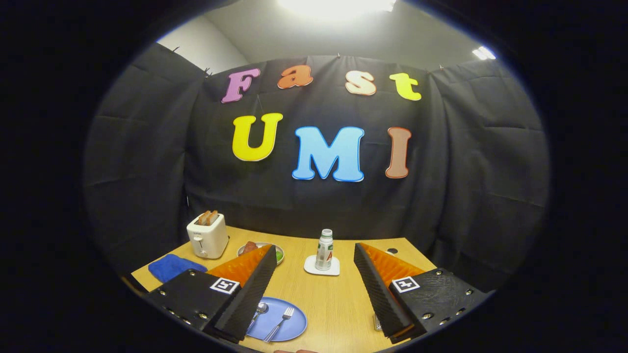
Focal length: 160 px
- distance camera to the spot at (220, 199): 801 mm.
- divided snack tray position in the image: No divided snack tray visible.
- toaster (x, y): (207, 238)
- range to the spot at (351, 239): 797 mm.
- square black-and-white coded marker in frame: Yes.
